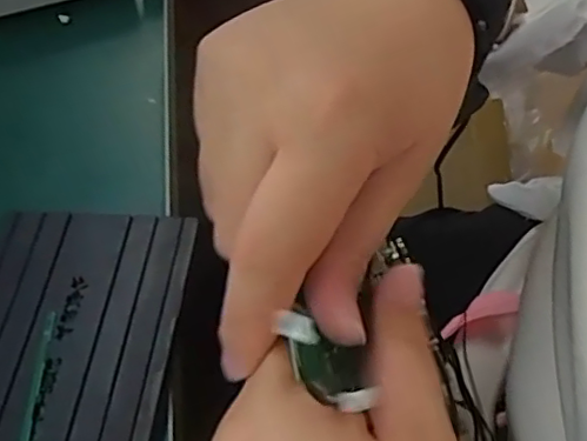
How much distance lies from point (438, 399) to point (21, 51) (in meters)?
0.36

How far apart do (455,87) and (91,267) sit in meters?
0.21

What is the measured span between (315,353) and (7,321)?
19.5 cm

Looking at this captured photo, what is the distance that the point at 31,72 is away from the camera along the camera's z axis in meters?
0.44

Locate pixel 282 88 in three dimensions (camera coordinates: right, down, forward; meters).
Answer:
(-0.002, -0.036, 0.182)

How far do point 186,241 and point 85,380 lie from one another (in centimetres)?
7.5

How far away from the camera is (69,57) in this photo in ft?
1.46

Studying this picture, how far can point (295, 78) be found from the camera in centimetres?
18.5

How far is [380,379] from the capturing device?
19.3 cm

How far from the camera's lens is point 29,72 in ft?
1.45

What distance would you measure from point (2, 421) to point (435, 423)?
0.20 metres

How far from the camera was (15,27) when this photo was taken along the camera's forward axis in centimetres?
45.0

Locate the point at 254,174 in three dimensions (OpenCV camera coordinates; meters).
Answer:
(-0.010, -0.013, 0.182)

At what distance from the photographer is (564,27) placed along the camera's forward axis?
0.980ft

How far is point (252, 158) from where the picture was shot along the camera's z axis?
0.598 feet

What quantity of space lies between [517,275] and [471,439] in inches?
5.54

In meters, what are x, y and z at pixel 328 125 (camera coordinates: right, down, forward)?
(0.010, -0.025, 0.174)

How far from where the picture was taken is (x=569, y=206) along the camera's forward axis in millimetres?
258
